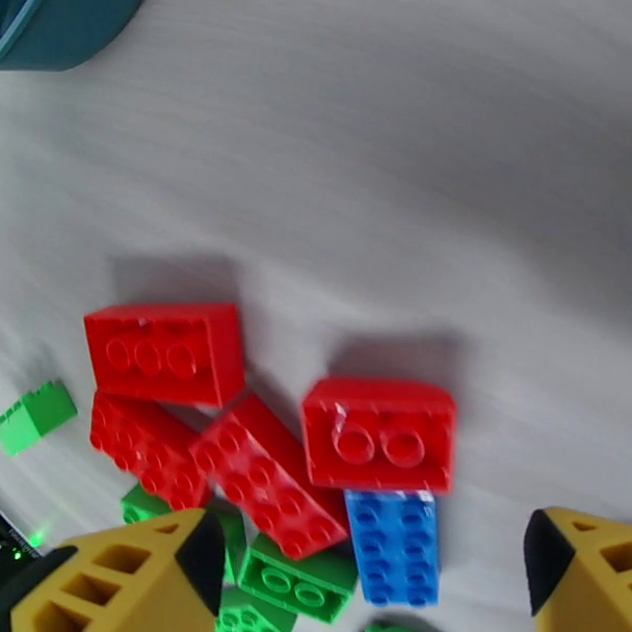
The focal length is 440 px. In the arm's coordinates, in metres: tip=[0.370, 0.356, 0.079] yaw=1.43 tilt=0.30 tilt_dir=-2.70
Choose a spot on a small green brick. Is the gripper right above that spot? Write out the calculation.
Small green brick: pixel (45, 409)
Going straight down, the gripper lands at: (412, 448)
Gap right in the image: about -0.184 m
Gap up in the image: about -0.012 m, after correcting for the viewing angle (in raw pixels, the point is above the landing spot)
Image right, in the arm's axes = (cos(yaw), sin(yaw)) = (cos(1.43), sin(1.43)) = (0.140, 0.990)
Image up, in the arm's axes = (-sin(yaw), cos(yaw)) = (-0.990, 0.140)
Move = gap right * image right + gap up * image up = -0.184 * (0.140, 0.990) + (-0.012) * (-0.990, 0.140) = (-0.014, -0.184) m
Target = tip + move = (0.370, 0.356) + (-0.014, -0.184) = (0.356, 0.172) m
Distance to move = sqrt((-0.014)^2 + (-0.184)^2) = 0.185 m
Lined up (within 0.02 m)? 0.185 >= 0.02, so no
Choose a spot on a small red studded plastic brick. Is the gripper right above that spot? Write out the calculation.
Small red studded plastic brick: pixel (247, 450)
Going straight down, the gripper lands at: (412, 448)
Gap right in the image: about -0.059 m
Gap up in the image: about -0.010 m
Image right, in the arm's axes = (cos(yaw), sin(yaw)) = (cos(1.43), sin(1.43)) = (0.140, 0.990)
Image up, in the arm's axes = (-sin(yaw), cos(yaw)) = (-0.990, 0.140)
Move = gap right * image right + gap up * image up = -0.059 * (0.140, 0.990) + (-0.010) * (-0.990, 0.140) = (0.002, -0.060) m
Target = tip + move = (0.370, 0.356) + (0.002, -0.060) = (0.372, 0.296) m
Distance to move = sqrt(0.002^2 + (-0.060)^2) = 0.060 m
Lined up (within 0.02 m)? 0.060 >= 0.02, so no
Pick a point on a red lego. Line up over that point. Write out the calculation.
Red lego: pixel (178, 353)
Going straight down, the gripper lands at: (412, 448)
Gap right in the image: about -0.080 m
Gap up in the image: about 0.026 m
Image right, in the arm's axes = (cos(yaw), sin(yaw)) = (cos(1.43), sin(1.43)) = (0.140, 0.990)
Image up, in the arm's axes = (-sin(yaw), cos(yaw)) = (-0.990, 0.140)
Move = gap right * image right + gap up * image up = -0.080 * (0.140, 0.990) + 0.026 * (-0.990, 0.140) = (-0.037, -0.076) m
Target = tip + move = (0.370, 0.356) + (-0.037, -0.076) = (0.333, 0.280) m
Distance to move = sqrt((-0.037)^2 + (-0.076)^2) = 0.085 m
Lined up to begin with (within 0.02 m)? 0.085 >= 0.02, so no
